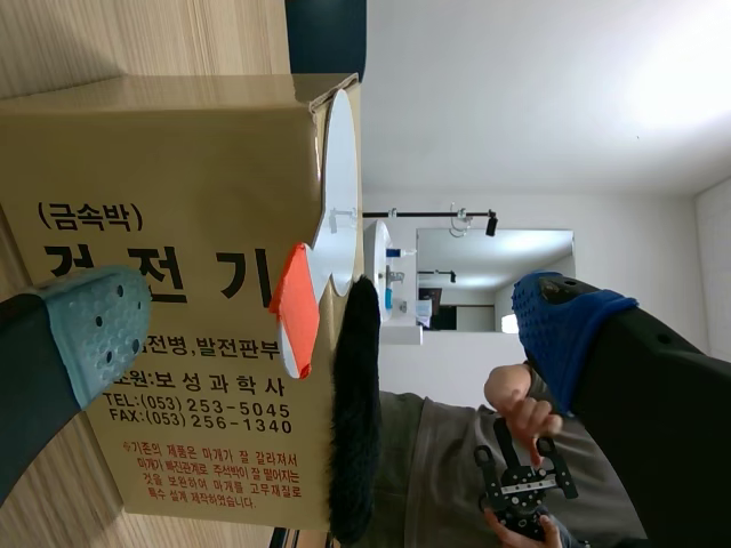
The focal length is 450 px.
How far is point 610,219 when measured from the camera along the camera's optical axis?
97.46 inches

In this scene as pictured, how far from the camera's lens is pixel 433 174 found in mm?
2351

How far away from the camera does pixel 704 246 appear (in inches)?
92.73

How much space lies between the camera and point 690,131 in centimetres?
182.4

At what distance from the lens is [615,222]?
8.104 feet

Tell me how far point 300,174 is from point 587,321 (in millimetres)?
80

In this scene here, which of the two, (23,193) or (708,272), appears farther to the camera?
(708,272)

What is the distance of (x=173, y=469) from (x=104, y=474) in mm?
35

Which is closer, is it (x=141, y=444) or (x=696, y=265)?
(x=141, y=444)

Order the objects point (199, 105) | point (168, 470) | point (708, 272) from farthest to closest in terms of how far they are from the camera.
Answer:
1. point (708, 272)
2. point (168, 470)
3. point (199, 105)

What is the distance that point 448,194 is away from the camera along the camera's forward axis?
260.2 centimetres

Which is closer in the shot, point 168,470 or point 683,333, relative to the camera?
point 168,470

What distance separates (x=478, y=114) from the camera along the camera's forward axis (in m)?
1.793

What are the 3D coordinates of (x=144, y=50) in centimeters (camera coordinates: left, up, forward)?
(11.7, 11.3, 22.6)

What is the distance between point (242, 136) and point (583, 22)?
151.6 cm

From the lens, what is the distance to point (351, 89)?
17.7 cm

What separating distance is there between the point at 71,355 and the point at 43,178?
0.073 meters

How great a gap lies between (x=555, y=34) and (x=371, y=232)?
1.205 metres

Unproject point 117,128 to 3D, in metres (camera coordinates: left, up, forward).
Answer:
(0.067, 0.038, 0.116)

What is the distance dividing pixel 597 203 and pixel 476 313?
37.68 inches

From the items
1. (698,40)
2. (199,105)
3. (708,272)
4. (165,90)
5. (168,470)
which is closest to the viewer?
(199,105)

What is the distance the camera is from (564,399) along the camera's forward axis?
89 millimetres

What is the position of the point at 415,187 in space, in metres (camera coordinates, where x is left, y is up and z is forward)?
(-0.240, 0.471, 2.531)
